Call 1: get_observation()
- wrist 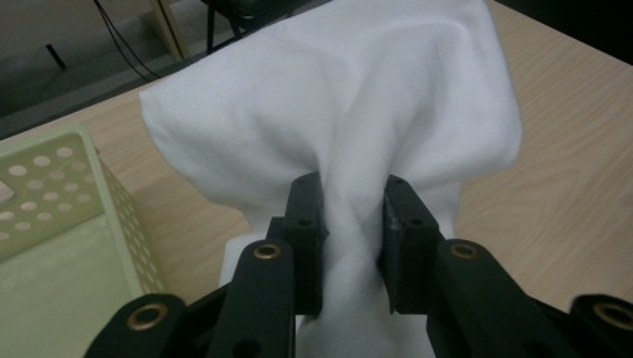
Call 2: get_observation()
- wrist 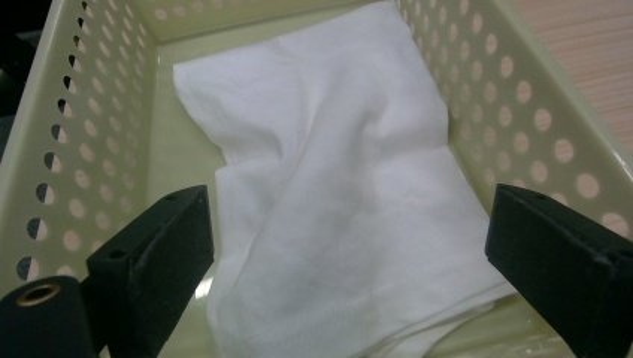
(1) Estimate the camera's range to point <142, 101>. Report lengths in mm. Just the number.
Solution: 221
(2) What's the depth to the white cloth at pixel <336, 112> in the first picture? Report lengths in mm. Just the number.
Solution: 120
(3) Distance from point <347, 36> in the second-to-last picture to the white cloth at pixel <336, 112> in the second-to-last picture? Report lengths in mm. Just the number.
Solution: 47
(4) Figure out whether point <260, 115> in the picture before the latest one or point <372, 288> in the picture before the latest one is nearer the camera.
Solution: point <372, 288> in the picture before the latest one
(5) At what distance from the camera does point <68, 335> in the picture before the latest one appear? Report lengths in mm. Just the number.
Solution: 225
